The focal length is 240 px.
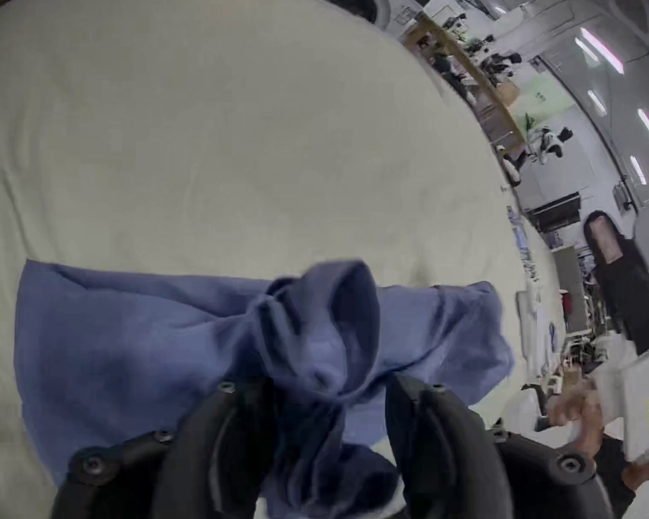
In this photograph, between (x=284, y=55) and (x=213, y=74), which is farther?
(x=284, y=55)

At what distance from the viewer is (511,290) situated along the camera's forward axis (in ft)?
1.446

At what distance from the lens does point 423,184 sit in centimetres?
31.0

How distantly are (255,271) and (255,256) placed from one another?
0.010m

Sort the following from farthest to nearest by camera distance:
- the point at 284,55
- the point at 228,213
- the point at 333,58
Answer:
the point at 333,58, the point at 284,55, the point at 228,213

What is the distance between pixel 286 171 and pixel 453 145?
455mm

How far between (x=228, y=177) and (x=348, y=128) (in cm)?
15.9

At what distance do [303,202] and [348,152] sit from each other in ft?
0.298

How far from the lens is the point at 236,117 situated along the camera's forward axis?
174 mm

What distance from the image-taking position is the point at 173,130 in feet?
0.464

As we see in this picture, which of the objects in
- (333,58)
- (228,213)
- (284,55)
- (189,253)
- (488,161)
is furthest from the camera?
(488,161)

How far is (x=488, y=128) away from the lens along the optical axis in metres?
3.610

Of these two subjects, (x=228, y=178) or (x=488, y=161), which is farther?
(x=488, y=161)

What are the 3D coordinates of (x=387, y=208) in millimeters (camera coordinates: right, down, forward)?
(66, -54, 247)

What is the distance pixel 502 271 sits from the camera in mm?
431

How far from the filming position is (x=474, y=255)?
0.349 metres

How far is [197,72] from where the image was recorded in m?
0.163

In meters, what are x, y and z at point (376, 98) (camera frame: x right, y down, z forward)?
(0.079, -0.250, 0.320)

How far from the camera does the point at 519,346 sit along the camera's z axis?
1.340ft

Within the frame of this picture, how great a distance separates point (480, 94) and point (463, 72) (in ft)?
1.670

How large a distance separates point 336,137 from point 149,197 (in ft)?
0.606

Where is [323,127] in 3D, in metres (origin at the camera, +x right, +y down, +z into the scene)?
(-0.002, -0.135, 0.228)

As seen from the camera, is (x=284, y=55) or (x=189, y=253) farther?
(x=284, y=55)
